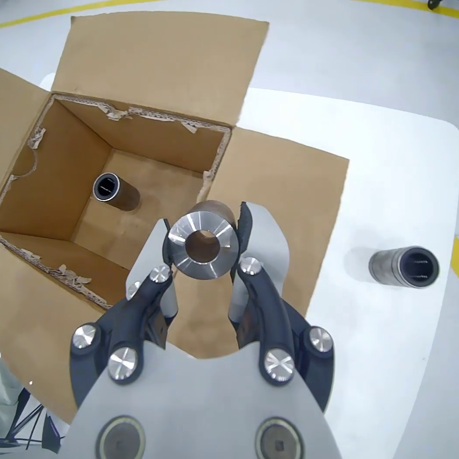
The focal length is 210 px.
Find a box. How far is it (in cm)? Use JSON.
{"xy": [144, 102], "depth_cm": 25.3}
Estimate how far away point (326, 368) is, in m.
0.061
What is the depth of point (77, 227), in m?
0.427
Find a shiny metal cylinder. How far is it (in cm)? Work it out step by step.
Pixel: (202, 238)
Opposite edges: (169, 245), (236, 236)
Size in the image = √((236 - 169)² + (245 - 236)²) = 68 px
Real size ≈ 3.4 cm
Depth = focal length × real size / size in the image = 210 × 3.4 / 68 = 10.5 cm
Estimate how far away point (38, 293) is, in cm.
23.3
